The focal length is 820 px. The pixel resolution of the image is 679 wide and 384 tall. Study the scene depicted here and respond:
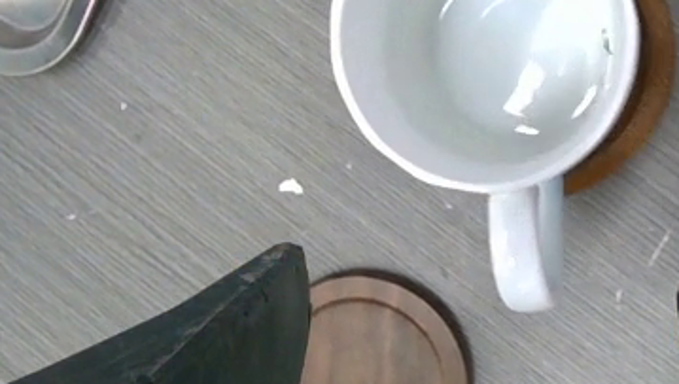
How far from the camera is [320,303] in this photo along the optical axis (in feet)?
1.147

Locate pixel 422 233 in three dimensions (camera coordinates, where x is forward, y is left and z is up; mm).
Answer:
(337, -35, -17)

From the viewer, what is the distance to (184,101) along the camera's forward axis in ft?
1.205

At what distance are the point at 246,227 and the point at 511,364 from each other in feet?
0.414

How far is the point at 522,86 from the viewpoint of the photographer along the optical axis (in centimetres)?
30.8

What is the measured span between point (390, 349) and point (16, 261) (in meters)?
0.179

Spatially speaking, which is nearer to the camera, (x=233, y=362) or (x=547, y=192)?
(x=233, y=362)

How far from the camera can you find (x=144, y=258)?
15.08 inches

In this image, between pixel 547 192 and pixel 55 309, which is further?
pixel 55 309

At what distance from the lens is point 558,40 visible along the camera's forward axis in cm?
30.0

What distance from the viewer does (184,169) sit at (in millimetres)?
371

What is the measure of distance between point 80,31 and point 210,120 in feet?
0.214

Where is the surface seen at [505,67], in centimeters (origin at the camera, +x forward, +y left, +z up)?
(31.0, -6.4, 4.8)

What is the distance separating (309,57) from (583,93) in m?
0.115

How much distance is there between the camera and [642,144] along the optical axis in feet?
0.978

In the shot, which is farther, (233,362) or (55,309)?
(55,309)

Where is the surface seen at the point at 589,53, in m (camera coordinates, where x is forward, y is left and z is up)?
(0.295, -0.093, 0.052)

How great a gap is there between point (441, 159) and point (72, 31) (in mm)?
202

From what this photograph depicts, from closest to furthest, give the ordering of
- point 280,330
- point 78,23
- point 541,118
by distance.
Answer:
1. point 280,330
2. point 541,118
3. point 78,23

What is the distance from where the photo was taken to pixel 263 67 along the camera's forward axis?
0.353m

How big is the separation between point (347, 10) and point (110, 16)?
16.8 cm

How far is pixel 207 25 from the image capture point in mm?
359

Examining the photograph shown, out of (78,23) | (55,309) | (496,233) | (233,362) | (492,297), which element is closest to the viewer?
(233,362)
